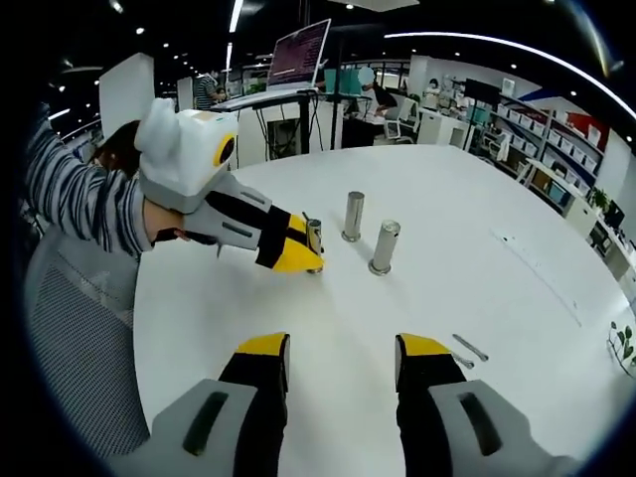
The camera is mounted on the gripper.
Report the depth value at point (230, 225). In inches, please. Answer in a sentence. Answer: The z-distance from the camera to point (230, 225) is 6.0 inches.
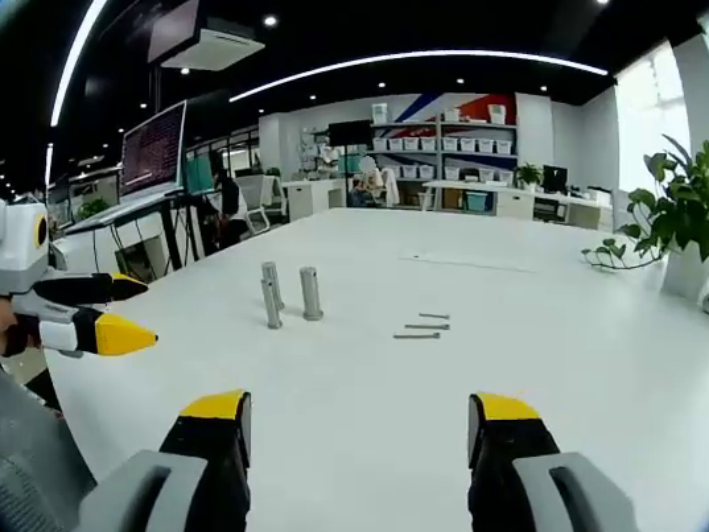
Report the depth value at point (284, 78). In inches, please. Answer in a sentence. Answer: The z-distance from the camera to point (284, 78) is 148.4 inches.
